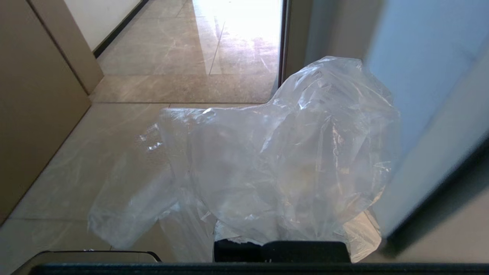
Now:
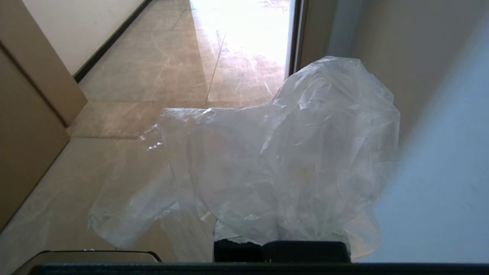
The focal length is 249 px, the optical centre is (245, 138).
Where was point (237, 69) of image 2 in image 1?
[237, 48]
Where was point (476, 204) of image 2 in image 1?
[392, 84]
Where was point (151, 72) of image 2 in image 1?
[160, 52]
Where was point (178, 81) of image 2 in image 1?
[184, 58]
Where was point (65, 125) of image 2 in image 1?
[87, 93]
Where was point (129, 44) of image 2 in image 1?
[138, 29]
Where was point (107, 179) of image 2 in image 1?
[126, 133]
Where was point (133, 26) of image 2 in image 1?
[141, 14]
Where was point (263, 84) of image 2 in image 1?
[260, 60]
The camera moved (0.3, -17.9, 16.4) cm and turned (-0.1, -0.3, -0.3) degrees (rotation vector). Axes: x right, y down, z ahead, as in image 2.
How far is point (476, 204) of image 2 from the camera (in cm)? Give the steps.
Same point in image 1: (392, 84)
Lens distortion: small
Without the rotation = (392, 84) rotated by (0.1, 0.3, 0.3) degrees = (394, 84)
Shift in y = 84 - 204 = -120 px
Pixels from centre = 84 - 138 = -54 px
Depth = (focal length * move down - pixels from centre * move ahead) / shift = (249 * (-17.9) - (-54) * 16.4) / (-120) = (-4457.1 - (-885.6)) / (-120) = -3571.5 / (-120) = 29.8 cm
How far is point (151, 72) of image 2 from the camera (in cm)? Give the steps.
Same point in image 1: (160, 52)
Lens distortion: small
Without the rotation = (160, 52) rotated by (0.1, 0.3, 0.3) degrees = (162, 51)
Shift in y = 51 - 72 = -21 px
Pixels from centre = 51 - 138 = -87 px
Depth = (focal length * move down - pixels from centre * move ahead) / shift = (249 * (-17.9) - (-87) * 16.4) / (-21) = (-4457.1 - (-1426.8)) / (-21) = -3030.3 / (-21) = 144.3 cm
